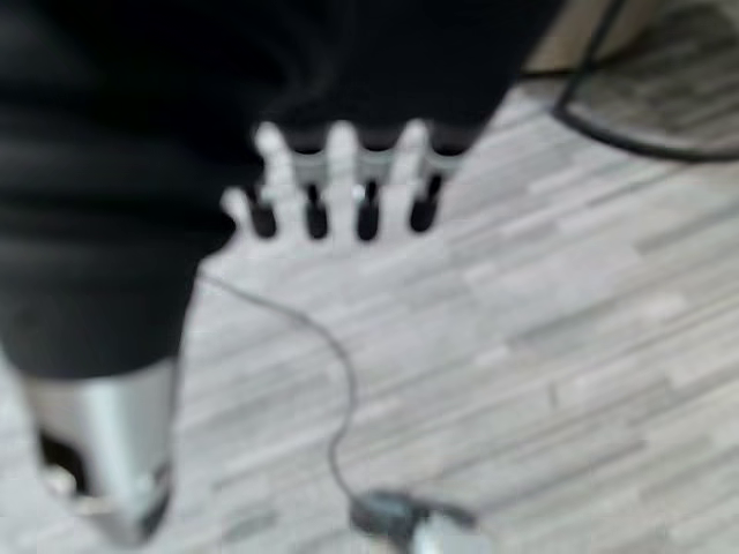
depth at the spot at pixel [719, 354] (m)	0.612
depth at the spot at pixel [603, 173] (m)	0.745
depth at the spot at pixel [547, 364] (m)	0.638
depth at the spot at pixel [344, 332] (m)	0.696
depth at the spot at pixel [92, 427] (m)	0.159
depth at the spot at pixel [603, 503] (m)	0.561
